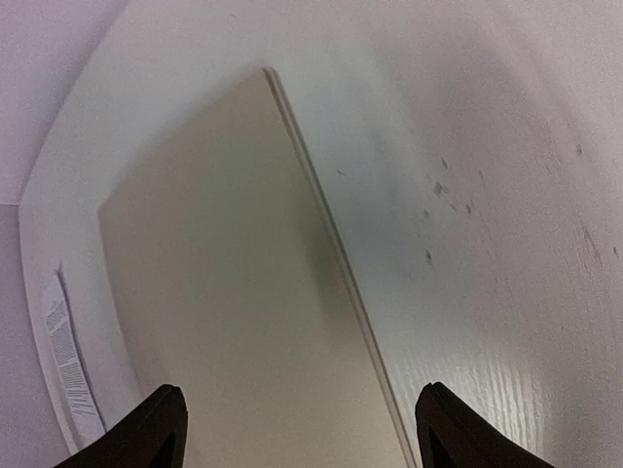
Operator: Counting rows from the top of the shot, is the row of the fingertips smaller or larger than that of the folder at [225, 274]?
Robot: The row number is larger for the fingertips.
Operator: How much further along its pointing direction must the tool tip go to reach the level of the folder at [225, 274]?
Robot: Only counting the approach direction, the folder at [225, 274] is forward of the fingertip plane by 0.149 meters.
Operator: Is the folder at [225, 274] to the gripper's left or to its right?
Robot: From the hand's current position, the folder at [225, 274] is to the left.
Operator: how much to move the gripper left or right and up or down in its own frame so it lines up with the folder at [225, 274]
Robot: The sideways and vertical offset from the gripper's axis to the folder at [225, 274] is 0.058 meters to the left and 0.049 meters down.
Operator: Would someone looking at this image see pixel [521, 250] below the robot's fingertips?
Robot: No.
